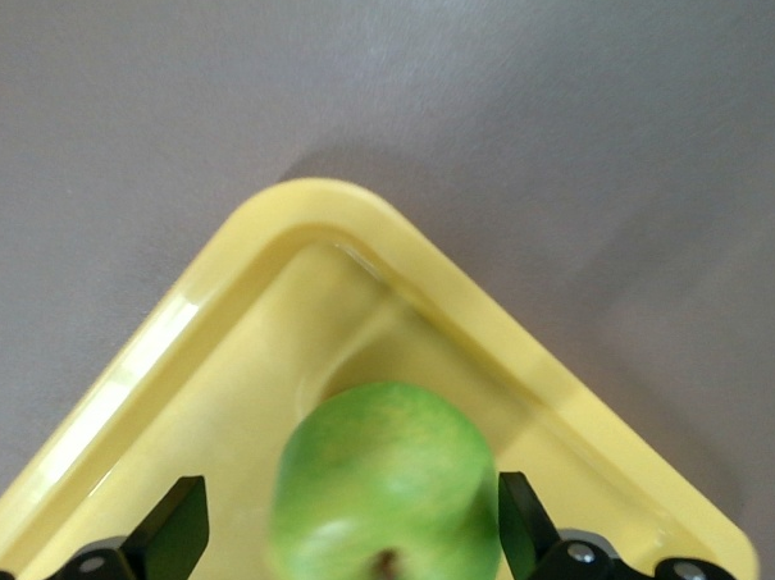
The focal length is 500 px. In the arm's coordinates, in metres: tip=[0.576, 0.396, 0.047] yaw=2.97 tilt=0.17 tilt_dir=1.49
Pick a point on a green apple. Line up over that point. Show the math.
Green apple: at (384, 519)
Going straight down, the gripper lands at: (353, 483)
Gap right in the picture ≈ 0.010 m
Gap up in the picture ≈ 0.006 m, ignoring height (the point only appears below the landing spot because of the viewpoint)
Picture right, in the arm's axes = (cos(yaw), sin(yaw)) = (cos(2.97), sin(2.97)) = (-0.985, 0.171)
Picture up, in the arm's axes = (-sin(yaw), cos(yaw)) = (-0.171, -0.985)
Move = gap right × picture right + gap up × picture up = 0.010 × (-0.985, 0.171) + 0.006 × (-0.171, -0.985) = (-0.011, -0.004) m
Target = tip + move = (0.576, 0.396) + (-0.011, -0.004) = (0.565, 0.392) m
Length of the move = √((-0.011)² + (-0.004)²) = 0.012 m
Already lined up (within 0.02 m)? 0.012 < 0.02, so yes
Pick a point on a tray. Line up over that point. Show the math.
Tray: at (315, 295)
Going straight down, the gripper lands at: (353, 483)
Gap right in the picture ≈ -0.014 m
Gap up in the picture ≈ 0.054 m
Picture right, in the arm's axes = (cos(yaw), sin(yaw)) = (cos(2.97), sin(2.97)) = (-0.985, 0.171)
Picture up, in the arm's axes = (-sin(yaw), cos(yaw)) = (-0.171, -0.985)
Move = gap right × picture right + gap up × picture up = -0.014 × (-0.985, 0.171) + 0.054 × (-0.171, -0.985) = (0.005, -0.056) m
Target = tip + move = (0.576, 0.396) + (0.005, -0.056) = (0.581, 0.340) m
Length of the move = √(0.005² + (-0.056)²) = 0.056 m
Already lined up (within 0.02 m)? 0.056 ≥ 0.02, so no
